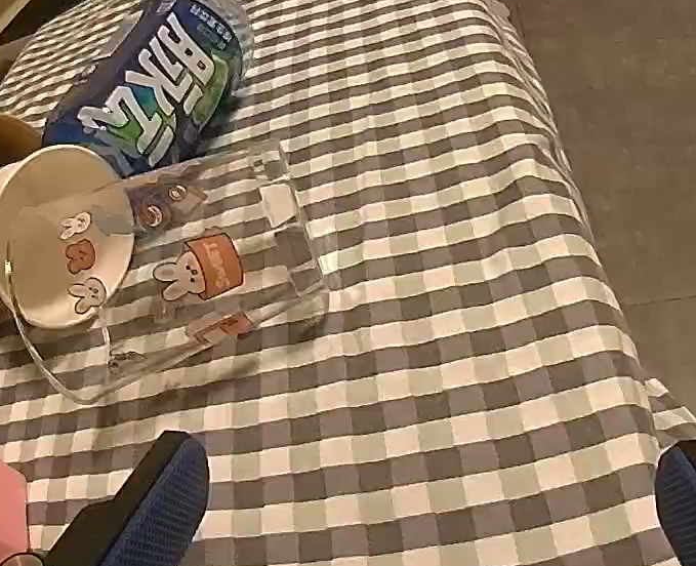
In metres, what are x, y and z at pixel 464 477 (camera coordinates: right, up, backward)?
(0.031, -0.054, -0.168)

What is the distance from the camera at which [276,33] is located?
0.361m

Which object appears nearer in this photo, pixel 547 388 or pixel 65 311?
pixel 547 388

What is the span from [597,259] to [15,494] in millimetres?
228

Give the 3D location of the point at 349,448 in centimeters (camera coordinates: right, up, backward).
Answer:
(0.0, -4.9, -18.5)

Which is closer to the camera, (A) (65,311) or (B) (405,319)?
(B) (405,319)

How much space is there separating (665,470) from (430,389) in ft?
0.308

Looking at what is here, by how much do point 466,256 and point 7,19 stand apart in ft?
3.985

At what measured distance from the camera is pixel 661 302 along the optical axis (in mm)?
735

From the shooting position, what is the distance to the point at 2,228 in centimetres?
21.5

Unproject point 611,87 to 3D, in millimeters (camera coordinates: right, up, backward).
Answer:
(456, 345, -1005)

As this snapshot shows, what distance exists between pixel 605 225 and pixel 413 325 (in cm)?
72.4

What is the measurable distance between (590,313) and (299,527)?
11.0 cm

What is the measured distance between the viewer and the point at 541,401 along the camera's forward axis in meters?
0.174

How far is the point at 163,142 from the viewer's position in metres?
0.256

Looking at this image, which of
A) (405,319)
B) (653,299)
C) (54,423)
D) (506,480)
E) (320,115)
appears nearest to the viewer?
(506,480)

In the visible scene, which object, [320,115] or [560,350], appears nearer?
[560,350]

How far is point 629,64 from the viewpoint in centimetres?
102.7

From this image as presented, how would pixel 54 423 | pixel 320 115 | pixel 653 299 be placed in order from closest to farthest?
pixel 54 423
pixel 320 115
pixel 653 299

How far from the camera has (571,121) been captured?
0.982 metres

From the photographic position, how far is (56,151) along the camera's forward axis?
0.229 metres

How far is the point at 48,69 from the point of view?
0.453m

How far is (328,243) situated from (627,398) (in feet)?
0.402
